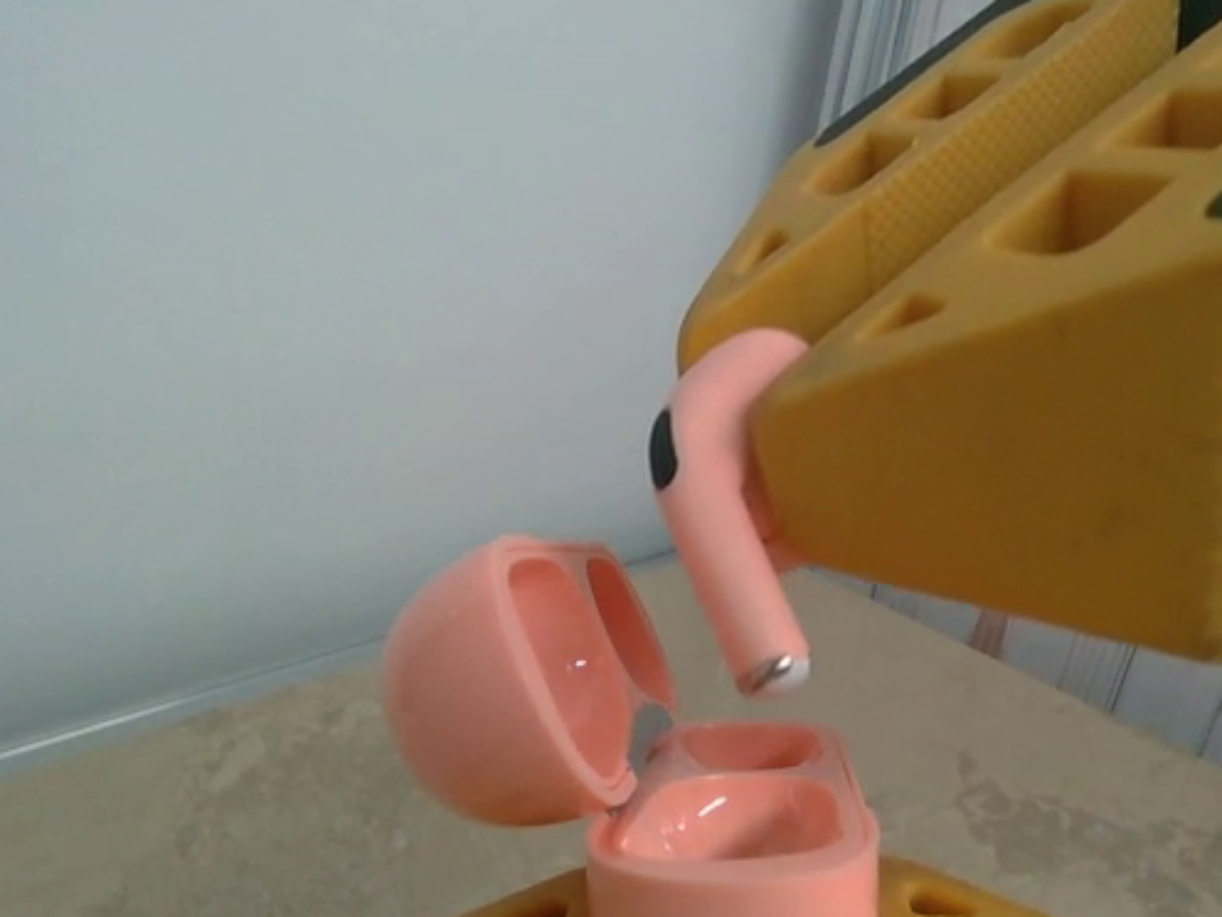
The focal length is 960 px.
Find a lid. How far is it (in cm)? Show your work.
Position in the image: (523, 661)
Opposite edges: (468, 555), (582, 815)
Span in pixels = sqrt((582 - 468)^2 + (815 - 555)^2) = 284 px
Physical span ≈ 2.0 cm
Distance from the camera = focal length * physical span / span in pixels = 960 * 2.0 / 284 = 6.8 cm
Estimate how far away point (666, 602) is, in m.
0.777
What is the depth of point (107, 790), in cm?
47.6
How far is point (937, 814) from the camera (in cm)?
57.8
